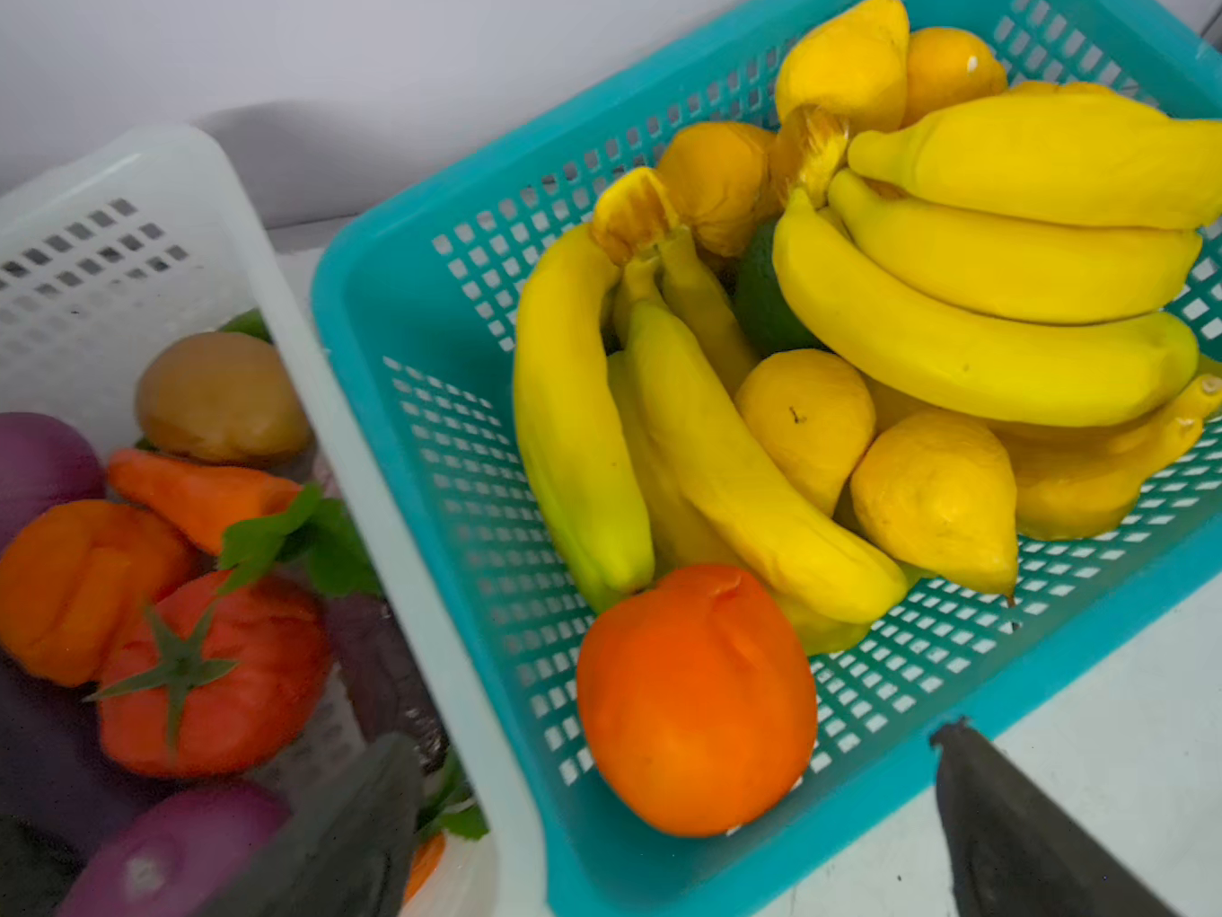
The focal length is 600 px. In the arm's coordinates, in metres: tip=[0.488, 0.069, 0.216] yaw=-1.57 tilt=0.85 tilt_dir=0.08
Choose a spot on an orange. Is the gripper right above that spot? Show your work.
Orange: at (692, 688)
Spot straight below the gripper: (688, 723)
Gap right in the image ≈ 0.001 m
Gap up in the image ≈ 0.008 m
Image right, in the arm's axes = (cos(yaw), sin(yaw)) = (cos(-1.57), sin(-1.57)) = (0.001, -1.000)
Image up, in the arm's axes = (-sin(yaw), cos(yaw)) = (1.000, 0.001)
Move = gap right × image right + gap up × image up = 0.001 × (0.001, -1.000) + 0.008 × (1.000, 0.001) = (0.008, -0.001) m
New position = tip + move = (0.488, 0.069) + (0.008, -0.001) = (0.496, 0.068) m
Length of the move = √(0.008² + (-0.001)²) = 0.008 m
Lined up (within 0.02 m)? 0.008 < 0.02, so yes
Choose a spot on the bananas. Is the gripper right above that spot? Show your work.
Bananas: at (981, 268)
Spot straight below the gripper: (688, 723)
Gap right in the image ≈ 0.096 m
Gap up in the image ≈ 0.122 m
Image right, in the arm's axes = (cos(yaw), sin(yaw)) = (cos(-1.57), sin(-1.57)) = (0.001, -1.000)
Image up, in the arm's axes = (-sin(yaw), cos(yaw)) = (1.000, 0.001)
Move = gap right × image right + gap up × image up = 0.096 × (0.001, -1.000) + 0.122 × (1.000, 0.001) = (0.122, -0.096) m
New position = tip + move = (0.488, 0.069) + (0.122, -0.096) = (0.610, -0.027) m
Length of the move = √(0.122² + (-0.096)²) = 0.155 m
Lined up (within 0.02 m)? 0.155 ≥ 0.02, so no
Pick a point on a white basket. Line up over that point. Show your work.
White basket: at (95, 203)
Spot straight below the gripper: (688, 723)
Gap right in the image ≈ -0.263 m
Gap up in the image ≈ 0.197 m
Image right, in the arm's axes = (cos(yaw), sin(yaw)) = (cos(-1.57), sin(-1.57)) = (0.001, -1.000)
Image up, in the arm's axes = (-sin(yaw), cos(yaw)) = (1.000, 0.001)
Move = gap right × image right + gap up × image up = -0.263 × (0.001, -1.000) + 0.197 × (1.000, 0.001) = (0.197, 0.263) m
New position = tip + move = (0.488, 0.069) + (0.197, 0.263) = (0.685, 0.332) m
Length of the move = √(0.197² + 0.263²) = 0.329 m
Lined up before the move (within 0.02 m)? 0.329 ≥ 0.02, so no
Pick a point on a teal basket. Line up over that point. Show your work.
Teal basket: at (366, 286)
Spot straight below the gripper: (688, 723)
Gap right in the image ≈ -0.128 m
Gap up in the image ≈ 0.149 m
Image right, in the arm's axes = (cos(yaw), sin(yaw)) = (cos(-1.57), sin(-1.57)) = (0.001, -1.000)
Image up, in the arm's axes = (-sin(yaw), cos(yaw)) = (1.000, 0.001)
Move = gap right × image right + gap up × image up = -0.128 × (0.001, -1.000) + 0.149 × (1.000, 0.001) = (0.149, 0.128) m
New position = tip + move = (0.488, 0.069) + (0.149, 0.128) = (0.637, 0.197) m
Length of the move = √(0.149² + 0.128²) = 0.196 m
Lined up before the move (within 0.02 m)? 0.196 ≥ 0.02, so no
